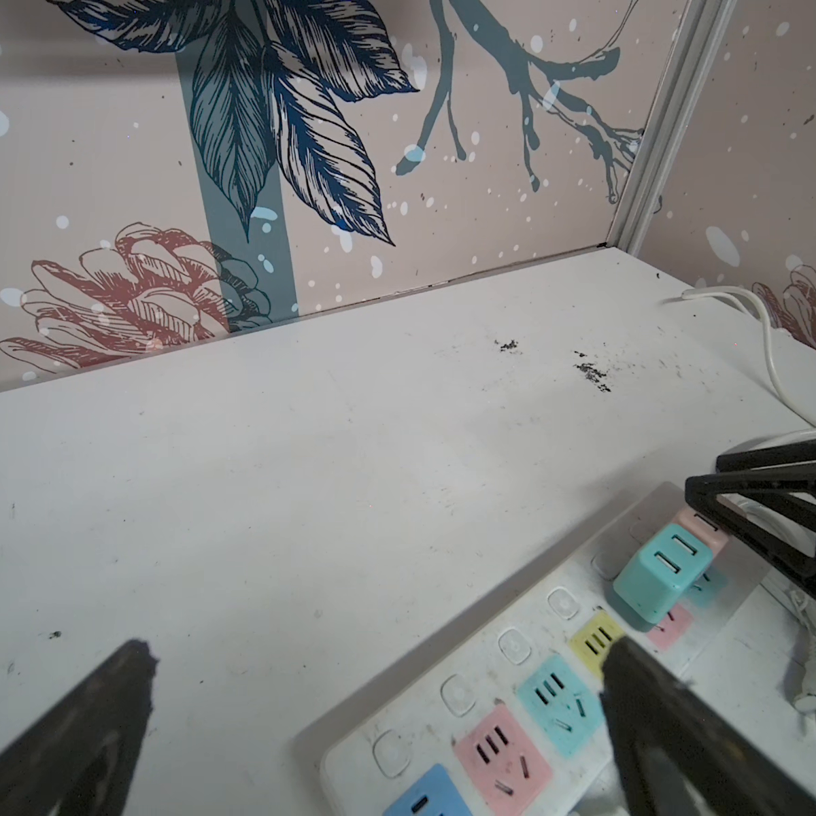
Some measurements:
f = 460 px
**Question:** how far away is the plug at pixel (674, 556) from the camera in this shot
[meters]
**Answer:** 0.245

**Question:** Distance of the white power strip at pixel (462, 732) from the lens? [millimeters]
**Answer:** 223

